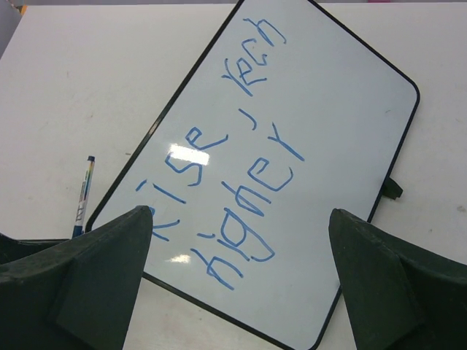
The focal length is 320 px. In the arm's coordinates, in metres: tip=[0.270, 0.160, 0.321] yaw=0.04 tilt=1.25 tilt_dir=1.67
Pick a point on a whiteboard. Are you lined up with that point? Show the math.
Whiteboard: pixel (270, 145)
Going straight down, the gripper lands at: (279, 264)
Gap right in the image ≈ -0.003 m
Gap up in the image ≈ 0.137 m
Image right, in the arm's axes = (cos(yaw), sin(yaw)) = (cos(0.04), sin(0.04)) = (0.999, 0.040)
Image up, in the arm's axes = (-sin(yaw), cos(yaw)) = (-0.040, 0.999)
Move = gap right * image right + gap up * image up = -0.003 * (0.999, 0.040) + 0.137 * (-0.040, 0.999) = (-0.008, 0.137) m
Goal = tip + move = (0.270, 0.160) + (-0.008, 0.137) = (0.262, 0.297) m
Distance to move = sqrt((-0.008)^2 + 0.137^2) = 0.137 m
Lined up (within 0.02 m)? 0.137 >= 0.02, so no
